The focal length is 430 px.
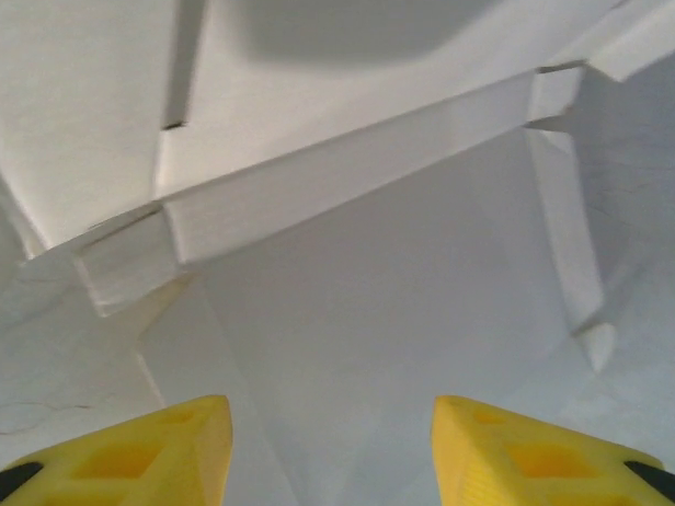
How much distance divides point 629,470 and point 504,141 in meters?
0.198

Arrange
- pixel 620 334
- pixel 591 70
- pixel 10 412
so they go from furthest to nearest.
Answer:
1. pixel 620 334
2. pixel 591 70
3. pixel 10 412

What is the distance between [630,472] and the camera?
0.061 m

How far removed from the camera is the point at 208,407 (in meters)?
0.082

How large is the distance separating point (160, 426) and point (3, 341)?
117 mm

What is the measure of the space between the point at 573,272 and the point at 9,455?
0.291 m

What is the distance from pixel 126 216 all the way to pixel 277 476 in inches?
5.27

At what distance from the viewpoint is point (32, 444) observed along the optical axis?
6.18 inches

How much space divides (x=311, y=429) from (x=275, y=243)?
9.0cm

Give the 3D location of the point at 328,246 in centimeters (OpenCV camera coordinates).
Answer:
(-0.4, -0.3, 19.7)

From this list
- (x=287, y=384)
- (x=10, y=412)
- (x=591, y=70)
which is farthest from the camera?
(x=591, y=70)

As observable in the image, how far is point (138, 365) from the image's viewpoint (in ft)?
0.556

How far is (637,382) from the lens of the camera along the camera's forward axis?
294mm

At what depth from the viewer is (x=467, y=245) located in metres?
0.228

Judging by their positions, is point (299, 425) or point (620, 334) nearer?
point (299, 425)

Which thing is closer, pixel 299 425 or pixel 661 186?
pixel 299 425

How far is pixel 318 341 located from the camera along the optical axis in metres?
0.199

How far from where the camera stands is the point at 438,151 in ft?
0.708

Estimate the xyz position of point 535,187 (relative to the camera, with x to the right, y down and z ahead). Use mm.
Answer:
(111, -37, 243)

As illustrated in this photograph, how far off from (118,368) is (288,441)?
0.082 m

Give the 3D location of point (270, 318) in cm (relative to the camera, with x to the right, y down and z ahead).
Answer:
(-3.0, 2.9, 18.9)

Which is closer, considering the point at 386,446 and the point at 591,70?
the point at 386,446

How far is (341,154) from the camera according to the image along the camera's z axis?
0.642 feet
